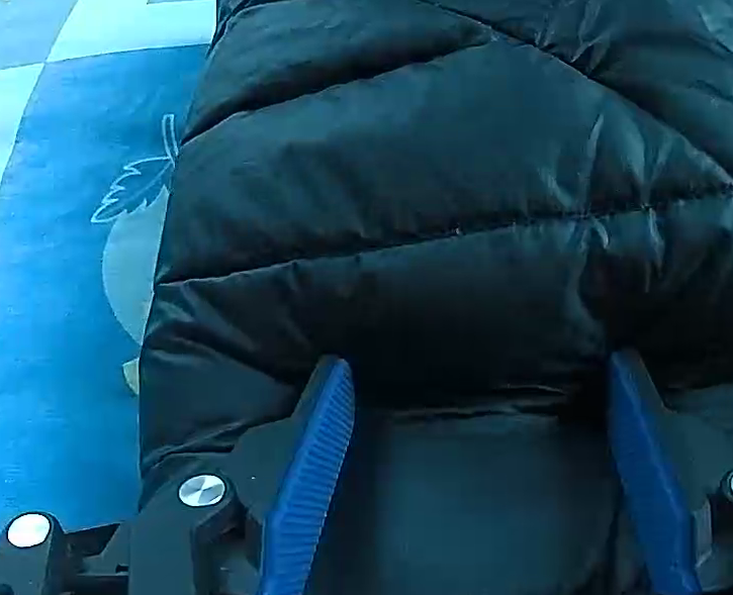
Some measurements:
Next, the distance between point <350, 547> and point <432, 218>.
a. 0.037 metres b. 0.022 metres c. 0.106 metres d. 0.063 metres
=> d. 0.063 metres
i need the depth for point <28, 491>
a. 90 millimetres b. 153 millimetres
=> b. 153 millimetres
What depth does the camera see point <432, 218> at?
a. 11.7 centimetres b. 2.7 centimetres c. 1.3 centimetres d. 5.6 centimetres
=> a. 11.7 centimetres
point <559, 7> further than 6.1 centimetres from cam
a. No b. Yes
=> b. Yes
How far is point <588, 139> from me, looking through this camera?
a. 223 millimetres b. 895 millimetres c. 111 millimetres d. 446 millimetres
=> c. 111 millimetres
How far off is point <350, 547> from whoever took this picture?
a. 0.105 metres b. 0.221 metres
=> a. 0.105 metres
